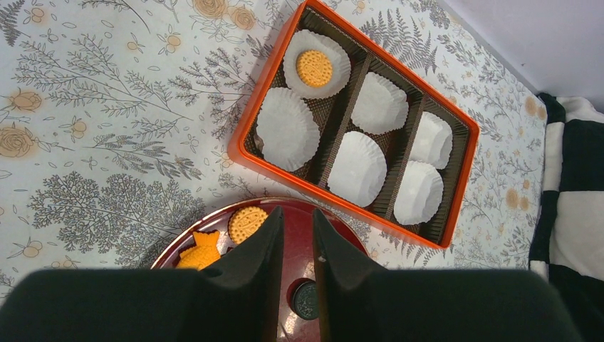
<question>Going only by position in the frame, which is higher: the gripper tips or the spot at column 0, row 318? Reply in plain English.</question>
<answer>In the frame, the gripper tips appear higher than the spot at column 0, row 318.</answer>
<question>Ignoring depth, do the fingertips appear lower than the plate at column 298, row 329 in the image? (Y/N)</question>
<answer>N.</answer>
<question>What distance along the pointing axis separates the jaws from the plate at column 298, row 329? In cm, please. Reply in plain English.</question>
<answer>Moving straight along its axis, the tool tip reaches the level of the plate at column 298, row 329 after 1.3 centimeters.</answer>
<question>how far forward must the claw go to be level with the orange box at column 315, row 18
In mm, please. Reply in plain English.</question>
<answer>In the pointing direction, the distance still to close between the jaws and the orange box at column 315, row 18 is 300 millimeters.</answer>
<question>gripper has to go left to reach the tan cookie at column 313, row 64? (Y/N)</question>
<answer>N</answer>
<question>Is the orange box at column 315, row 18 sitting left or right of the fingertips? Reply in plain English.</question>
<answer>In this image, the orange box at column 315, row 18 sits on the gripper's right.</answer>
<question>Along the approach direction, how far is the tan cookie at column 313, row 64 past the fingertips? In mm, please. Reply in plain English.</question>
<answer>The gripper's remaining advance to be level with the tan cookie at column 313, row 64 is 275 millimeters.</answer>
